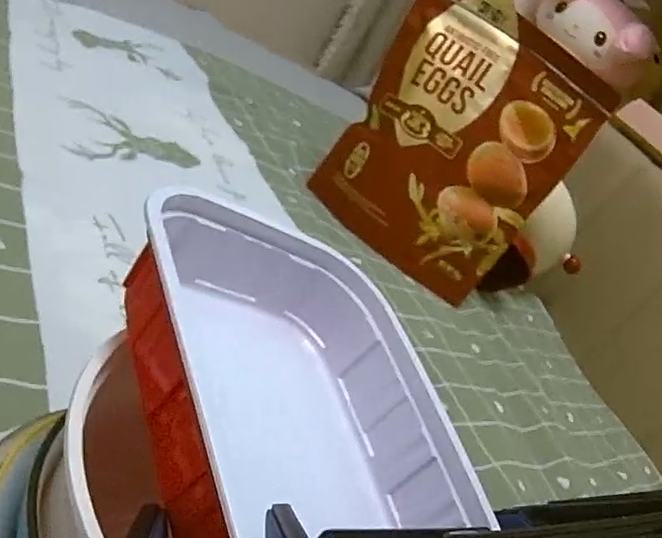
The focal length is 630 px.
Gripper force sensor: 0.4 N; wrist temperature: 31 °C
Estimate depth: the rectangular tray at (298,385). [centimetres] Round it.
22 cm.
Give me the depth of the spot at (519,201). [centimetres] Round it.
Roughly 76 cm.
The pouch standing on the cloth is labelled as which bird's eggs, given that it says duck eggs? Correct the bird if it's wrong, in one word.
Quail
Compute the norm of the vector from the spot at (503,39) to the rectangular tray at (298,385). [centimetres] Round it.
~64 cm
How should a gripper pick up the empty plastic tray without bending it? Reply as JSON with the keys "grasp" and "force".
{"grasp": "pinch the rim or one side wall", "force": "gentle"}
I want the one farther from the camera, the spot at (538,133) or the spot at (131,207).
That's the spot at (538,133).
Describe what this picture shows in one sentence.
An empty tray with a white inside and red outside is in front of a brown pouch and a pink plush toy, with a green and white patterned cloth beneath.
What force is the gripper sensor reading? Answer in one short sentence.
The gripper force sensor reads 0.4 N.
